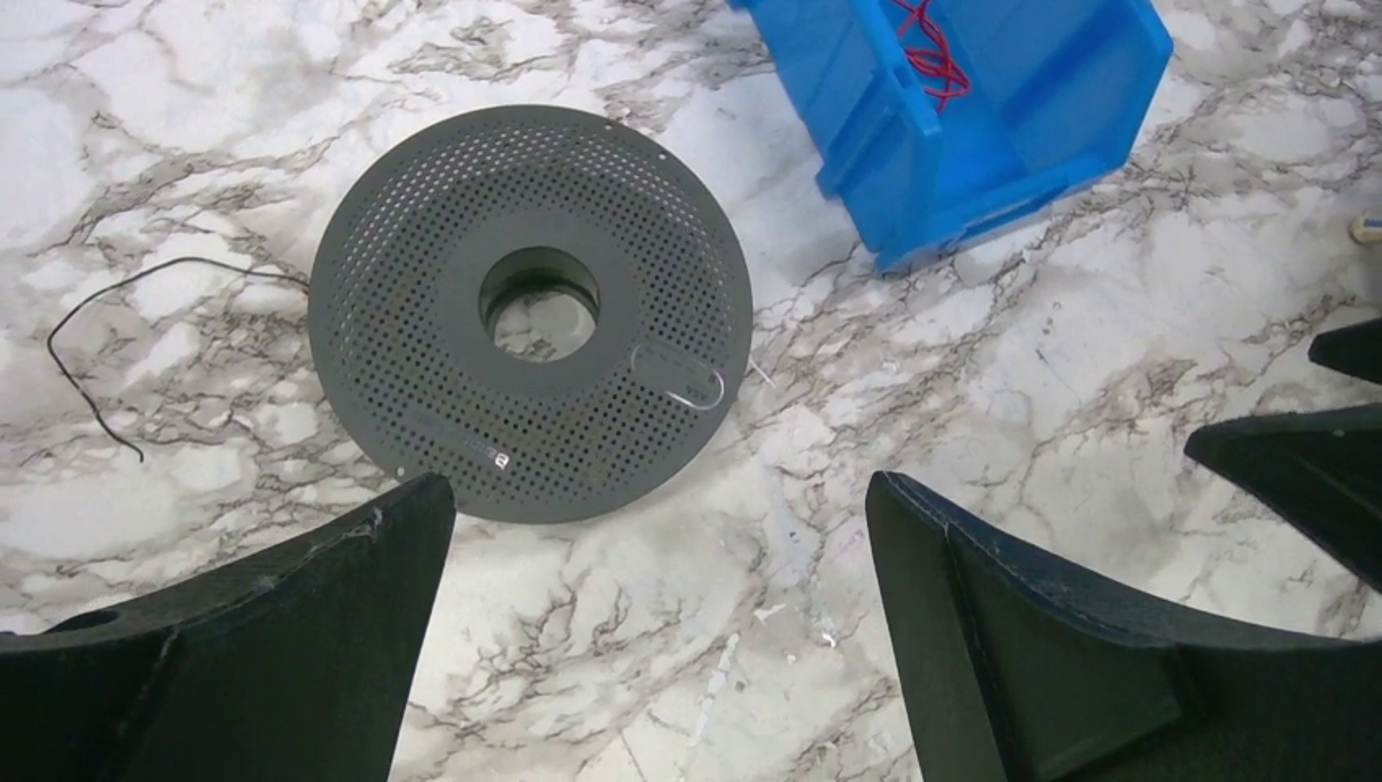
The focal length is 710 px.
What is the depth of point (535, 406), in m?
0.314
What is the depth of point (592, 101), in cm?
41.6
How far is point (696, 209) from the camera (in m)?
0.343
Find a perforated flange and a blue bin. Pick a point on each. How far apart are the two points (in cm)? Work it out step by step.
Perforated flange: pixel (525, 199), depth ≈ 33.0 cm
Blue bin: pixel (895, 163), depth ≈ 34.5 cm
Difference in the image plane ≈ 17.9 cm
Depth difference = 34.5 - 33.0 = 1.5 cm
Straight-line distance = √(difference in the image plane² + depth difference²) = √(17.9² + 1.5²) = 18.0 cm
